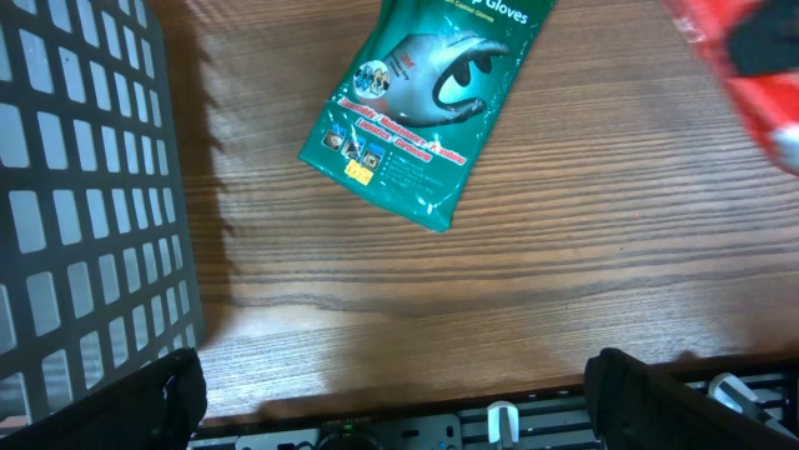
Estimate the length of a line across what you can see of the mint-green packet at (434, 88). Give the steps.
Actual size ~ 12.6 cm
Opposite edges: (358, 52), (496, 117)
Size in the image = sqrt((496 - 358)**2 + (117 - 52)**2) = 153 px
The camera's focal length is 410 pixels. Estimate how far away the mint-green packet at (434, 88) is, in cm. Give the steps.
Depth = focal length * actual size / size in the image = 410 * 12.6 / 153 = 33.8 cm
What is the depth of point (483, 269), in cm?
36.5
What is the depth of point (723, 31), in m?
0.149
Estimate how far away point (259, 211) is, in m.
0.357
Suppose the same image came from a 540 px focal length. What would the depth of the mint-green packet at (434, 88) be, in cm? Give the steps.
Depth = focal length * actual size / size in the image = 540 * 12.6 / 153 = 44.5 cm
